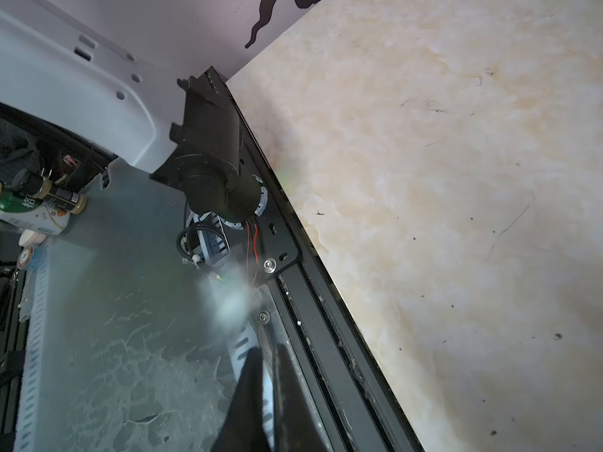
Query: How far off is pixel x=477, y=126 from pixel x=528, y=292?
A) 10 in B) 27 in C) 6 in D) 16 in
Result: C
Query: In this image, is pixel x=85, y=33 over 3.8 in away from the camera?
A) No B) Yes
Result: B
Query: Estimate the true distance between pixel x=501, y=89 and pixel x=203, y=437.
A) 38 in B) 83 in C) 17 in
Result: C
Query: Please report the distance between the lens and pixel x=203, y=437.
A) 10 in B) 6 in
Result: A
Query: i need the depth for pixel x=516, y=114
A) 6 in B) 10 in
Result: B
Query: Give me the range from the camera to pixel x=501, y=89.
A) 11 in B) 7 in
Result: A
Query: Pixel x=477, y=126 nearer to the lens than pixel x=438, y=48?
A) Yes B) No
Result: A
